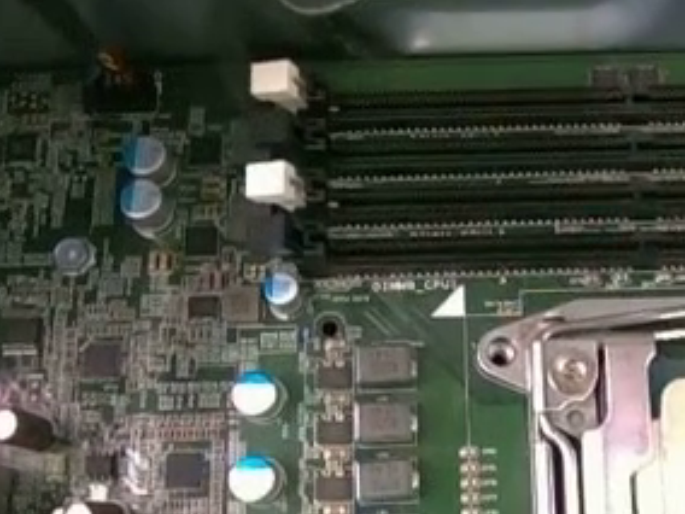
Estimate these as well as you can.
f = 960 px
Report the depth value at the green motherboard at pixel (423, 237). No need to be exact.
Approximately 184 mm.
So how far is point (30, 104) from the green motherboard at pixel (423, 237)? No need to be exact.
Approximately 86 mm.
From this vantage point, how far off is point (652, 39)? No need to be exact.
Approximately 191 mm.
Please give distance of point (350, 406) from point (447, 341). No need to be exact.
Approximately 22 mm.
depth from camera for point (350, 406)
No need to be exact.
Approximately 177 mm.
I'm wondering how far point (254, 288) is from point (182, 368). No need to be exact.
Approximately 20 mm.
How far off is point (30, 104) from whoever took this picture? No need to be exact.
Approximately 205 mm.
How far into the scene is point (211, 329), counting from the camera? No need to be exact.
Approximately 186 mm.
